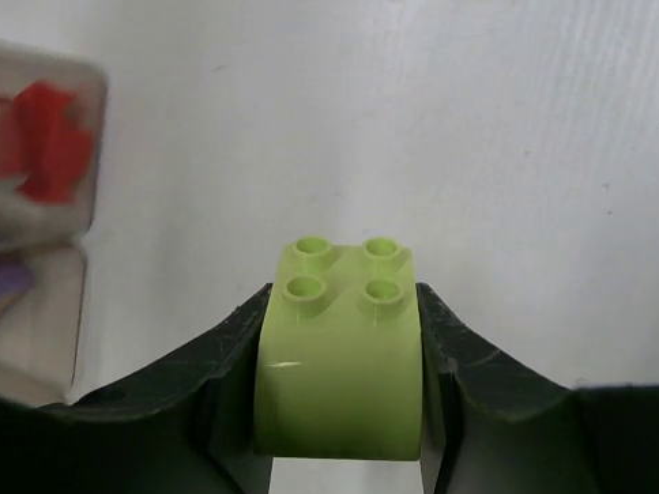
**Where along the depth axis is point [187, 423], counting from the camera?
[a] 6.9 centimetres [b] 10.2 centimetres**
a

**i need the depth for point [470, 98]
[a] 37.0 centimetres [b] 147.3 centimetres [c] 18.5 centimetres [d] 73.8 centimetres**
c

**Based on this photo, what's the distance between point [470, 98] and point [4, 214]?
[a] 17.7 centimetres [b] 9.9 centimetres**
a

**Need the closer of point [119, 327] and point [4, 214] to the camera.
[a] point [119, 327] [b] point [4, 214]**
b

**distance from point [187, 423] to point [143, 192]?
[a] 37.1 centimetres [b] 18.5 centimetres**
b

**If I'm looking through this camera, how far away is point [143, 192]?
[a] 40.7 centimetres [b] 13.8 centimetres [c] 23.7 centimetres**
c

